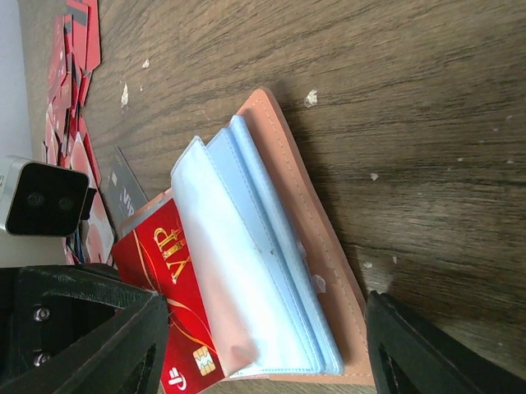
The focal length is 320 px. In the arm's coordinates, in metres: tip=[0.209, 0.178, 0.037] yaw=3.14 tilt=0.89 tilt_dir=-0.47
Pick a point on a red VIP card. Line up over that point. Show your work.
Red VIP card: at (152, 254)
Spot straight below the gripper: (298, 300)
Offset right in the picture: about -0.085 m
Offset up in the picture: about 0.000 m
Picture right, in the arm's axes = (cos(yaw), sin(yaw)) = (cos(3.14), sin(3.14)) = (-1.000, 0.002)
Picture up, in the arm's axes = (-sin(yaw), cos(yaw)) = (-0.002, -1.000)
Move = offset right * picture right + offset up * picture up = -0.085 * (-1.000, 0.002) + 0.000 * (-0.002, -1.000) = (0.085, 0.000) m
Goal = tip + move = (0.209, 0.178) + (0.085, 0.000) = (0.294, 0.178) m
Length of the move = sqrt(0.085^2 + 0.000^2) = 0.085 m
Lined up before moving (within 0.02 m)? 0.085 >= 0.02, so no
